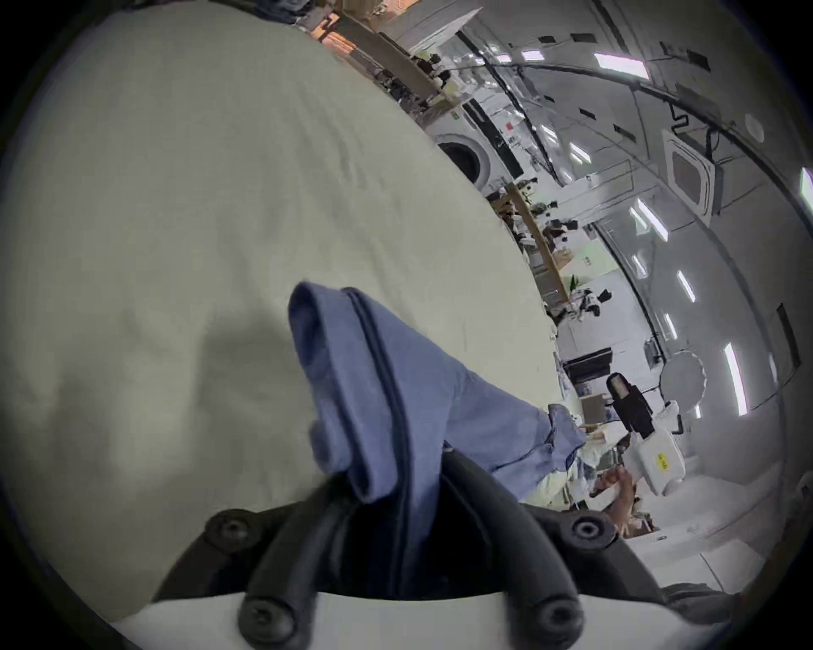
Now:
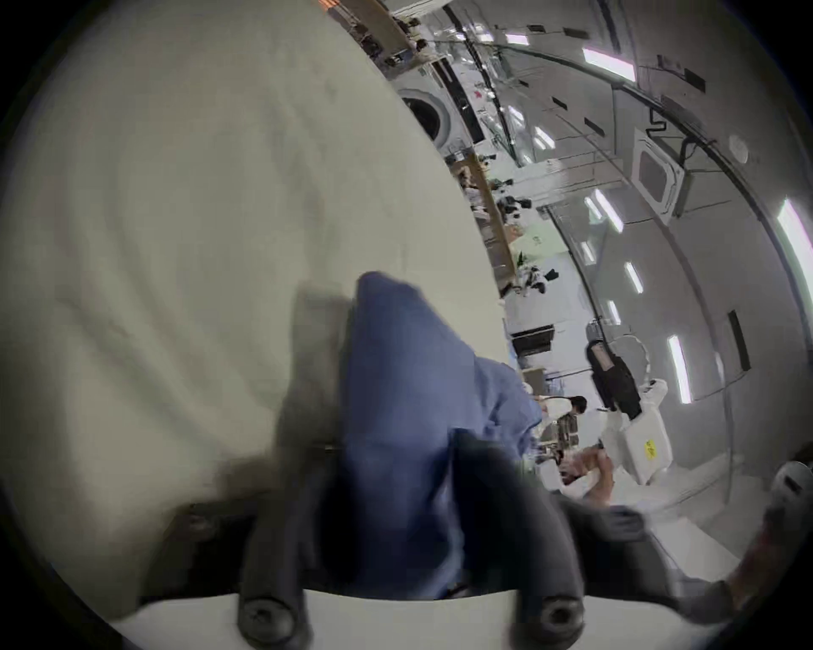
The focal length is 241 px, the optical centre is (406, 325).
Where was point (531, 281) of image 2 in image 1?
[585, 304]
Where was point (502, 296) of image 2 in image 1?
[556, 323]
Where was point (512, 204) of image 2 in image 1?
[558, 227]
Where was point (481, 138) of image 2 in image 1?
[520, 172]
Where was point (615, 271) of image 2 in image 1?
[667, 282]
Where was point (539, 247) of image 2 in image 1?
[590, 268]
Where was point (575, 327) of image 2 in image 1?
[633, 347]
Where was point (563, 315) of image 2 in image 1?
[620, 335]
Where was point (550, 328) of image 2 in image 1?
[607, 351]
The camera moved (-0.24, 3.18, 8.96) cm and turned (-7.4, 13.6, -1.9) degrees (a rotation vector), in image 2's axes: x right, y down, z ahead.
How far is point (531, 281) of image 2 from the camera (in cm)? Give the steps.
In image 1: (585, 304)
Lens distortion: too large to triangulate
Depth by eye ≈ 377.0 cm
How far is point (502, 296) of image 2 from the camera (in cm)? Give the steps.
In image 1: (556, 323)
Lens distortion: too large to triangulate
Depth by eye ≈ 434.9 cm
